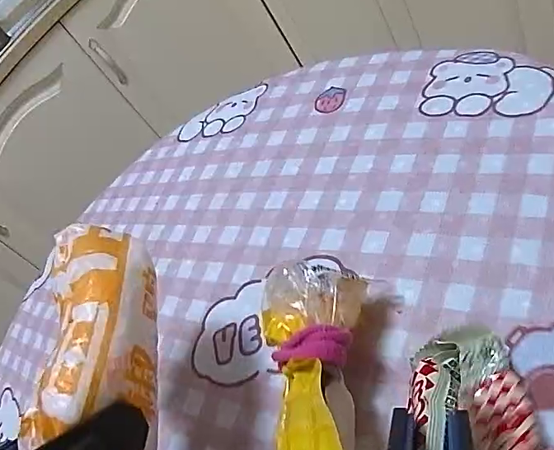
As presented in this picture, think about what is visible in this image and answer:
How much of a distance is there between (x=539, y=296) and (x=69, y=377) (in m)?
0.181

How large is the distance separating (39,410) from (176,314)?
5.30 inches

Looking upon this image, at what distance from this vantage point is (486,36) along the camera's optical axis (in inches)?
33.10

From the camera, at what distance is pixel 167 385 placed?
0.263 metres

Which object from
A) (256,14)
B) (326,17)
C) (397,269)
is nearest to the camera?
(397,269)

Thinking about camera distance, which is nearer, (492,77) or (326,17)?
(492,77)

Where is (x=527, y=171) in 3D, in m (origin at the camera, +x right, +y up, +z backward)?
(0.115, 0.028, -0.217)

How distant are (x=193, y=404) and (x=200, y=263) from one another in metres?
0.087

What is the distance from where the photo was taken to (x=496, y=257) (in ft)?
0.660

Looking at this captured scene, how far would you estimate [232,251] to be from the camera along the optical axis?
0.293 metres

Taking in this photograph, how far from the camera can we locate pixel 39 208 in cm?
109.5

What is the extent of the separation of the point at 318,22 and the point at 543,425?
1.187 metres

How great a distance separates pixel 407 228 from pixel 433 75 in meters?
0.115

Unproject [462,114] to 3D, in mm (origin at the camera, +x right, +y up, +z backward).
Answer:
(97, 62, -260)

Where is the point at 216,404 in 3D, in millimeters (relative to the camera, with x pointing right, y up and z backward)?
(-33, -85, -239)

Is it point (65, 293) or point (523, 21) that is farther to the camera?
point (523, 21)

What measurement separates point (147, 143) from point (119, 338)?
1.116 meters

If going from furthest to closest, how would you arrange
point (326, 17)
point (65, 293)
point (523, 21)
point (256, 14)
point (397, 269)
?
1. point (256, 14)
2. point (326, 17)
3. point (523, 21)
4. point (397, 269)
5. point (65, 293)

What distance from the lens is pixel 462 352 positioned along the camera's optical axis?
16.5cm

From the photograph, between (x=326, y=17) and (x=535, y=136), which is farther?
(x=326, y=17)

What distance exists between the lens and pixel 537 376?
0.163m

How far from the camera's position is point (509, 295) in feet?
0.617

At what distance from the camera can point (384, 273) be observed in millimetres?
228
